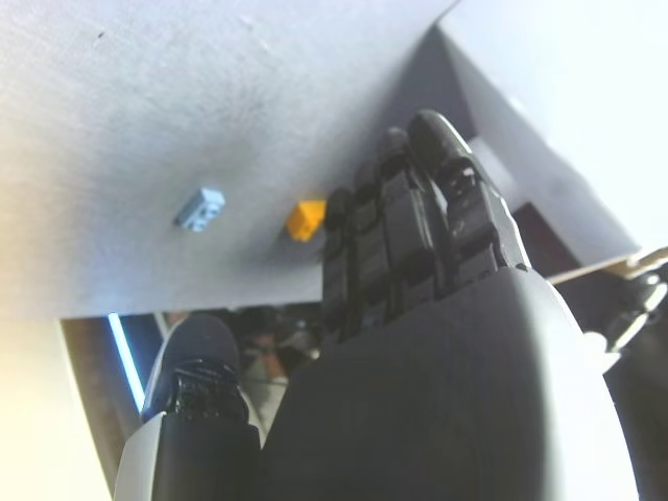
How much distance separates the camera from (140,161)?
185 millimetres

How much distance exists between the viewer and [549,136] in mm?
166

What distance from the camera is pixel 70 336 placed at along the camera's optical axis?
467 mm

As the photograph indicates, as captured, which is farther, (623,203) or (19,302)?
(19,302)

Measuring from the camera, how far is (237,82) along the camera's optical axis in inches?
6.83

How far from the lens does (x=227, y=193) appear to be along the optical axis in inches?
9.55

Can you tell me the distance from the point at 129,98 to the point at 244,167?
0.265ft

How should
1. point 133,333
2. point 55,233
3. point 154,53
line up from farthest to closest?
point 133,333
point 55,233
point 154,53

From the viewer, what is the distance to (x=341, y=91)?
213mm

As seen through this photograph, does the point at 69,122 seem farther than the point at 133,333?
No

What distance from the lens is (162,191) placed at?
0.694 feet

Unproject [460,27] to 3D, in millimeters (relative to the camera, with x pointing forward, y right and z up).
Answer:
(191, 58, 134)

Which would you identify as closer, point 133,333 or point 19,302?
point 19,302

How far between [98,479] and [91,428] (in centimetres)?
6.2

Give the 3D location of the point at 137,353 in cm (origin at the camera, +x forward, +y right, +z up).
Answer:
(53.0, -34.0, -13.5)

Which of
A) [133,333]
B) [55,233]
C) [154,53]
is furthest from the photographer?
[133,333]

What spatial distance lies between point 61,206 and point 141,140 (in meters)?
0.060

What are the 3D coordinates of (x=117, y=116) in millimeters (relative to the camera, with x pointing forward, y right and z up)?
(158, -112, 70)

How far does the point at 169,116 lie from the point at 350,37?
0.102 meters

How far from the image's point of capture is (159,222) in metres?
0.234

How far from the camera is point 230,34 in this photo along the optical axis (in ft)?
0.498

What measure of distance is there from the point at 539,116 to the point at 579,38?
4.1 cm

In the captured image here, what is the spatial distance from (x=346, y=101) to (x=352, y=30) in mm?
46
